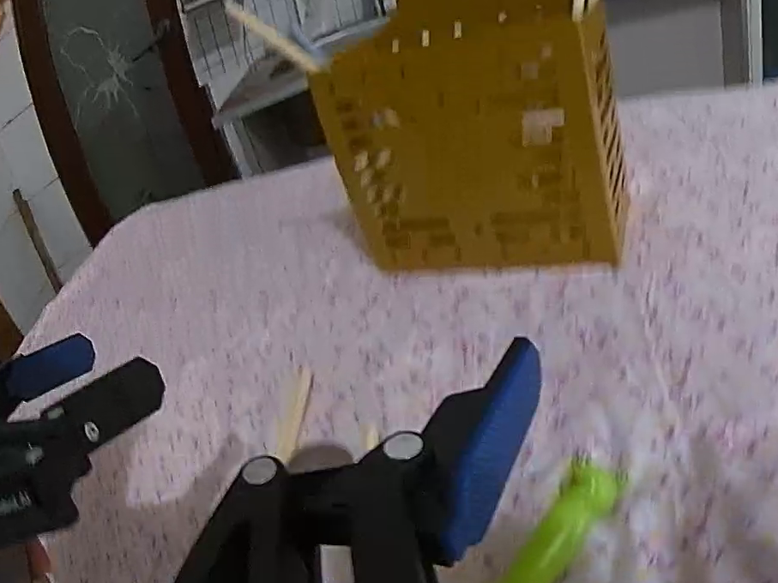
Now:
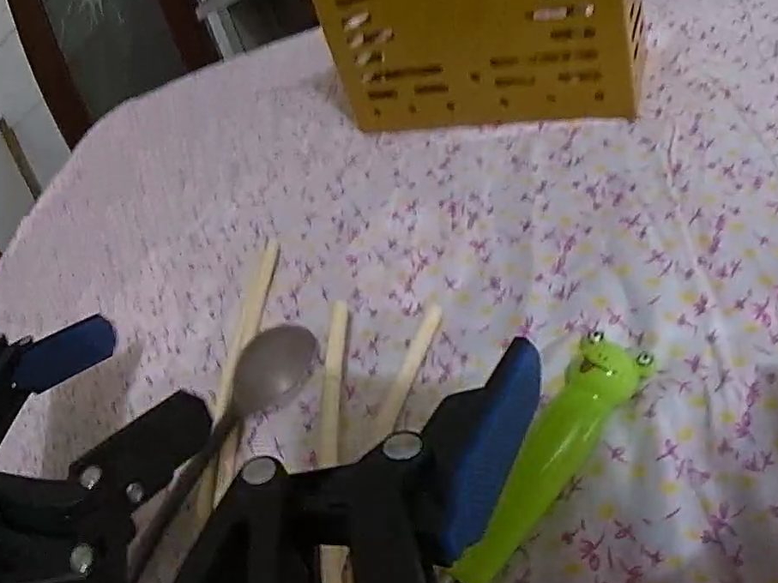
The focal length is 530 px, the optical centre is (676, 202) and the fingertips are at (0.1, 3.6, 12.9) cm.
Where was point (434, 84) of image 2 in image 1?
[443, 235]
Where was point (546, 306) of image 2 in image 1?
[544, 433]
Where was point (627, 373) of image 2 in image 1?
[608, 488]
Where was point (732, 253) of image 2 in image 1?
[697, 387]
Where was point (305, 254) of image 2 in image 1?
[337, 381]
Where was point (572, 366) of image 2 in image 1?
[564, 482]
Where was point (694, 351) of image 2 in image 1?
[663, 469]
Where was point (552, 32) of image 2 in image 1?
[543, 195]
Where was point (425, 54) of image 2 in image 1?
[434, 209]
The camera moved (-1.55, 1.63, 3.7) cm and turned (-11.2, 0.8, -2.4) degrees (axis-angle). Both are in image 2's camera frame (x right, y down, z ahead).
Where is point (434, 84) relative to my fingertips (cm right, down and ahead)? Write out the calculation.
Same point in image 1: (443, 235)
Lens distortion: too large to triangulate
Depth: about 22.6 cm
Right of the camera: about -11.4 cm
Down from the camera: about -5.6 cm
Offset = (right, down, depth) - fingertips = (-11.4, -5.6, 22.6) - (0.1, 3.6, 12.9) = (-11.5, -9.2, 9.7) cm
Would the fingertips close on that exact spot? no
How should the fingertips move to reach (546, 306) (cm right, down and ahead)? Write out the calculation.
Same point in image 1: (544, 433)
Lens distortion: too large to triangulate
Depth: about 16.3 cm
Right of the camera = (x - centre x) * depth / focal length = (546 - 676) * 16.3 / 530 = -4.0 cm
Down from the camera = (y - centre y) * depth / focal length = (306 - 202) * 16.3 / 530 = 3.2 cm
Offset = (right, down, depth) - fingertips = (-4.0, 3.2, 16.3) - (0.1, 3.6, 12.9) = (-4.1, -0.4, 3.4) cm
Would the fingertips close on that exact spot? no
